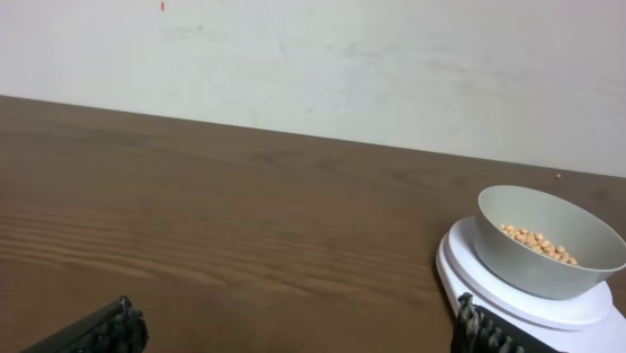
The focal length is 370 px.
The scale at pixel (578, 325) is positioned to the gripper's right.
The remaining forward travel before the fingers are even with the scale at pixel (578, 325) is 15 centimetres.
